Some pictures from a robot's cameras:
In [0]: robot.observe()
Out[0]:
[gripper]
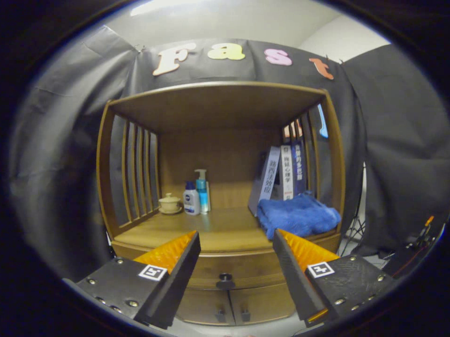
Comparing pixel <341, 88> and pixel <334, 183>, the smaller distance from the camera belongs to pixel <334, 183>.
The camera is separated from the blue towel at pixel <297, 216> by 26.8 cm.
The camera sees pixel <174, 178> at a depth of 61.0 cm.
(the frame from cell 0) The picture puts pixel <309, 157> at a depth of 39.8 cm.
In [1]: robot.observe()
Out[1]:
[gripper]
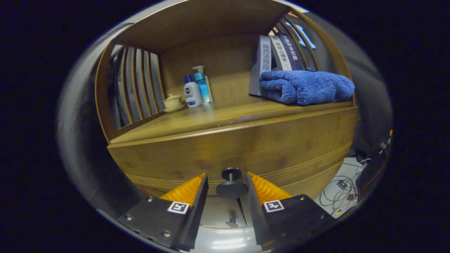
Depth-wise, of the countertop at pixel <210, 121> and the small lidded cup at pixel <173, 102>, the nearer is the countertop.
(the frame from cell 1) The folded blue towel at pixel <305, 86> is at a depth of 11.1 cm.
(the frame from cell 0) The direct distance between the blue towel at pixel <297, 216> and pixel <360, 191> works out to 85.5 cm.
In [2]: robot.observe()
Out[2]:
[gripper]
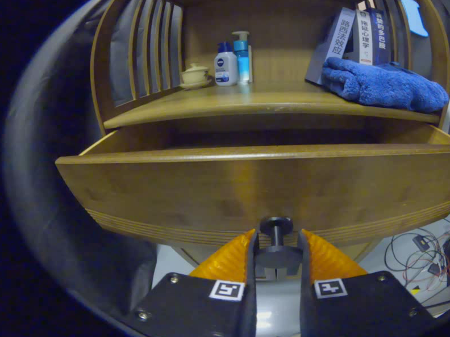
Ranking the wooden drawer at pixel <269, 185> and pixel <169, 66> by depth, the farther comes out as pixel <169, 66>.
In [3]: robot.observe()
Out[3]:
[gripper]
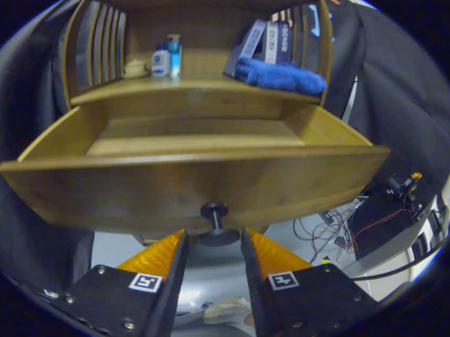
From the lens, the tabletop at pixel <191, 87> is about 26.8 cm away.
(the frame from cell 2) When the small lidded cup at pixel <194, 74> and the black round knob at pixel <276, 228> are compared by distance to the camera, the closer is the black round knob.
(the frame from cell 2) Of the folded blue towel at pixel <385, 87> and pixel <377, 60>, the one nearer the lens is the folded blue towel at pixel <385, 87>.
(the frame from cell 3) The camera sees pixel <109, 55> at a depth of 32.2 cm.
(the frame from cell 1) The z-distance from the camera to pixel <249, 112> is 14.6 cm.
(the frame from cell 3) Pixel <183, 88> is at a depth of 26.7 cm.
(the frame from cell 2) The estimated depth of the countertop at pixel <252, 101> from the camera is 20.6 cm.
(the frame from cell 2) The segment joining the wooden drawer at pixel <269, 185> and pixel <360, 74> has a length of 18.1 cm.
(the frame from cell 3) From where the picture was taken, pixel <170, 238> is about 12.2 cm away.
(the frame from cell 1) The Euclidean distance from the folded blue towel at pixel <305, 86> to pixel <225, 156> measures 14.6 cm.
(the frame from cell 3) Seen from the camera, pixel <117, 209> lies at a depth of 14.2 cm.
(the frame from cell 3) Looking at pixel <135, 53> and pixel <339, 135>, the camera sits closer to pixel <339, 135>.
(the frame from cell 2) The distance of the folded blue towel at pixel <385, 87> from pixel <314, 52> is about 34.1 cm.
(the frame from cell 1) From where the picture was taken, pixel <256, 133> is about 12.8 cm away.
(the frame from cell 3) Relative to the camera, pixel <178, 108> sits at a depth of 41.0 cm.
